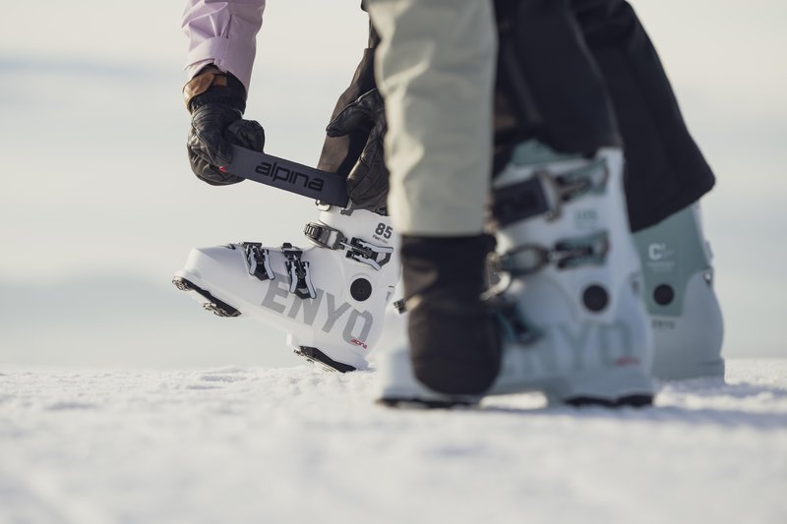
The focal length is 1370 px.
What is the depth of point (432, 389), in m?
1.35
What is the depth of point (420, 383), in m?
1.36
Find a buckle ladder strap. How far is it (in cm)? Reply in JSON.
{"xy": [547, 193], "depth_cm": 138.5}
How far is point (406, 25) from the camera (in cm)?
134.2
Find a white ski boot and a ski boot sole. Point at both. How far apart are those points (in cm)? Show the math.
White ski boot: at (557, 289), depth: about 140.6 cm
Ski boot sole: at (424, 403), depth: about 137.5 cm
Difference in the image plane: about 17.8 cm
Depth difference = 140.6 - 137.5 = 3.1 cm
Total distance = sqrt(difference in the image plane^2 + depth difference^2) = sqrt(17.8^2 + 3.1^2) = 18.1 cm
